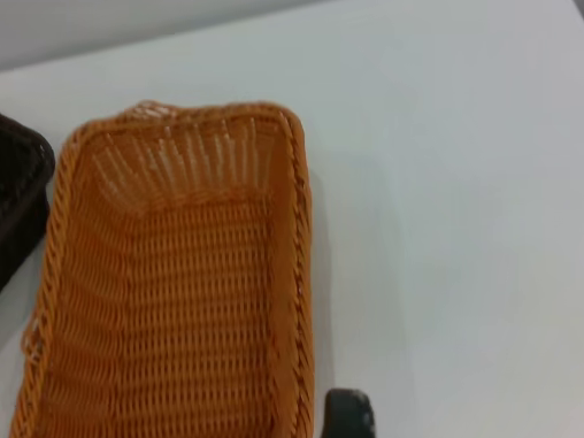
Question: Give the 3D distance separating the spot at pixel (243,56) and the spot at pixel (568,52). Answer in inches. Answer in a sentence.
Answer: A straight line from the spot at pixel (243,56) to the spot at pixel (568,52) would be 12.1 in long.

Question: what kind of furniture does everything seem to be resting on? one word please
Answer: table

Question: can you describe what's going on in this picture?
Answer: an empty orange-brown woven basket sits on a plain white surface, taking up much of the left side. part of a black object shows at the left edge, and a dark gripper tip pokes in at the bottom. the right side is mostly bare.

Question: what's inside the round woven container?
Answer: it's rectangular, not round, and it looks empty

Question: I'd like to know the distance between the brown basket at pixel (174,309) and the spot at pixel (123,125). Answer in inches. Answer in a sentence.
Answer: Between the brown basket at pixel (174,309) and the spot at pixel (123,125), the distance is 6.1 in.

